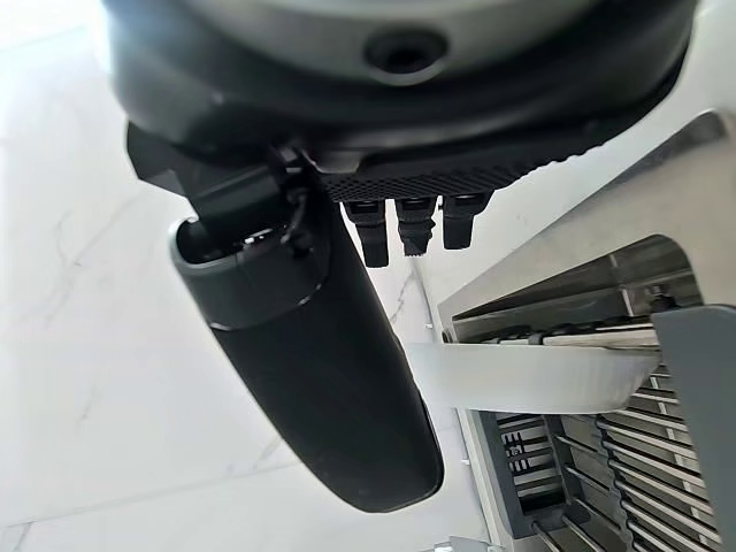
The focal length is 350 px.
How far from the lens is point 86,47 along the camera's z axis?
0.66m

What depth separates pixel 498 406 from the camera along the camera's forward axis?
0.583 feet

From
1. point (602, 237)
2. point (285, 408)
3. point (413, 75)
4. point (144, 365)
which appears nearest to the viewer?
point (413, 75)

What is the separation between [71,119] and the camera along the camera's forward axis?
0.64 m

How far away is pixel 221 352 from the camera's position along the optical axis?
573 mm

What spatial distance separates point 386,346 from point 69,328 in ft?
2.31

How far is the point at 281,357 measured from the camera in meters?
0.07

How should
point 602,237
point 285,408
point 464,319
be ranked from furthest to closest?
point 464,319, point 602,237, point 285,408

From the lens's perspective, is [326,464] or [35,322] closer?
[326,464]

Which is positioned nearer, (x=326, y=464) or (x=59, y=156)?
(x=326, y=464)

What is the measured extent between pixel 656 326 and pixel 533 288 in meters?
0.09

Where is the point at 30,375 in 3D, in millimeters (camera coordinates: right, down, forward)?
(-551, 143, 565)

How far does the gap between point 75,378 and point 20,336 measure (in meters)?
0.12

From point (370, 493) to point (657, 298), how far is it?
160 millimetres

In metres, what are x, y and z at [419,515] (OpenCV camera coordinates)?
(0.081, 0.351, 0.536)

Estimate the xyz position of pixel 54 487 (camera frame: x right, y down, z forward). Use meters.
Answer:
(-0.491, 0.313, 0.540)

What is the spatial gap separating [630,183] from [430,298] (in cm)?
46.3

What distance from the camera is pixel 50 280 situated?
590 millimetres

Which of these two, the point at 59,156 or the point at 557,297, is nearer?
the point at 557,297

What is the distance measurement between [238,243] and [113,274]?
0.66 m

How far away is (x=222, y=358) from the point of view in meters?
0.57

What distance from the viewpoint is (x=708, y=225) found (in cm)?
9.5

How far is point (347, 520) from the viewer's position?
0.54m
